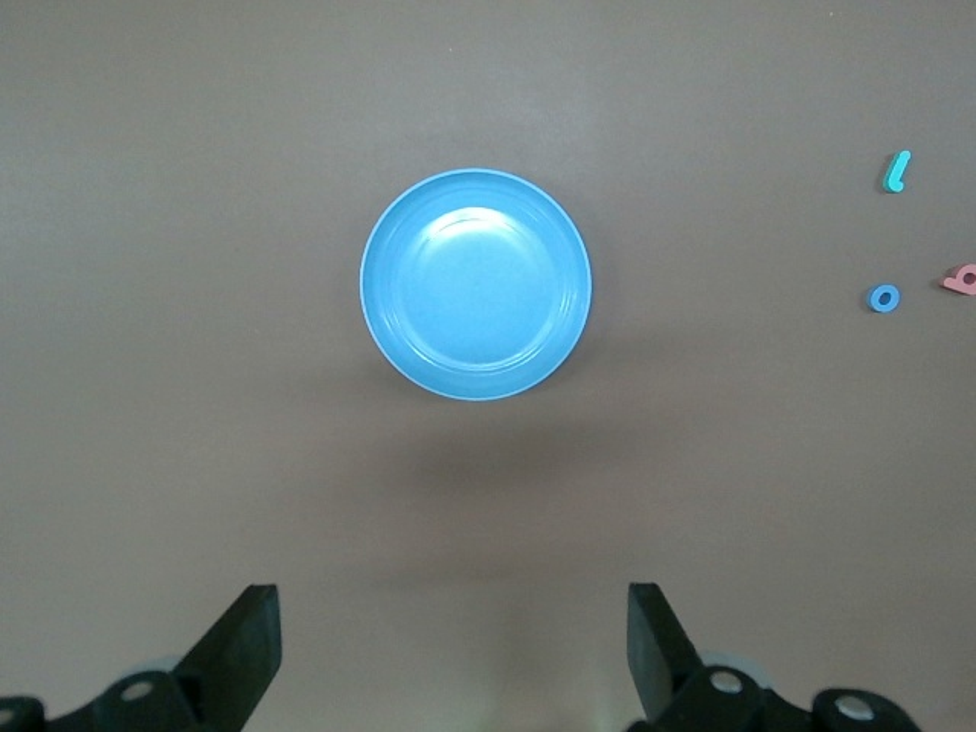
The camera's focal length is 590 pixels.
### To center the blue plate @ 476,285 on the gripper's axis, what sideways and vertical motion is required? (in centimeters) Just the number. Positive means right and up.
(-0.5, 10.7)

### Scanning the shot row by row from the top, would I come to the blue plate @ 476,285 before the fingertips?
yes

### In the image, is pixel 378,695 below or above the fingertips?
below

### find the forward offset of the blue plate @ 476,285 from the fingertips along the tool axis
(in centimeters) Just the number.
36.7

